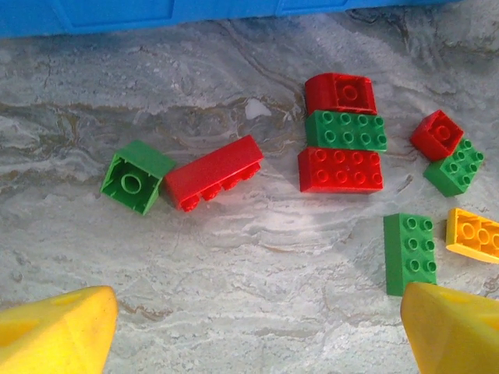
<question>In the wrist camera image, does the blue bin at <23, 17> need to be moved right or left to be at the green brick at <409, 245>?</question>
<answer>right</answer>
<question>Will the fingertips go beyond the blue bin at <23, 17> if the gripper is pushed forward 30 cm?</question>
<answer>yes</answer>
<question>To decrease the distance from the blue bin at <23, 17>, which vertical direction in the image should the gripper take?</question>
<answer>up</answer>
